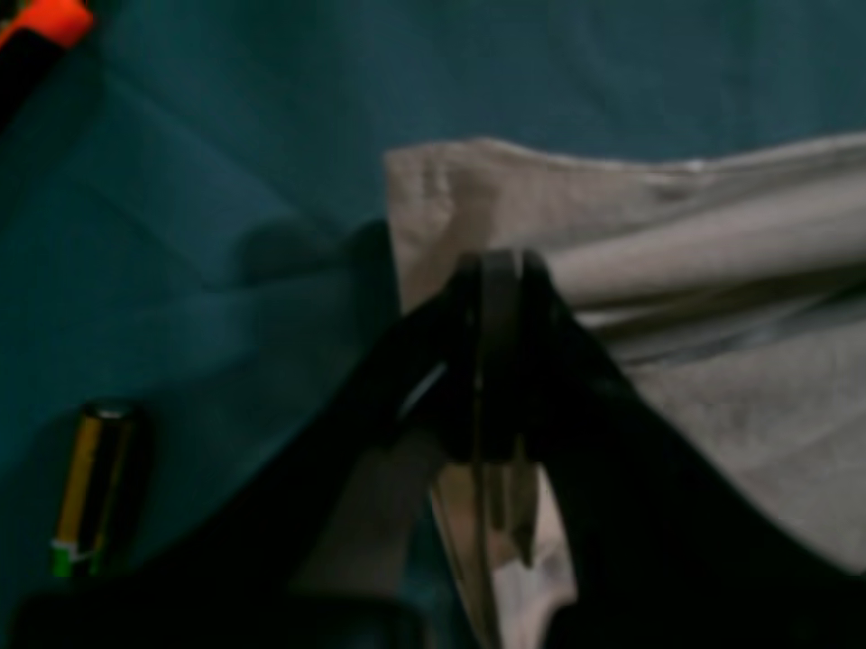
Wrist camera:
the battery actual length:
0.053 m
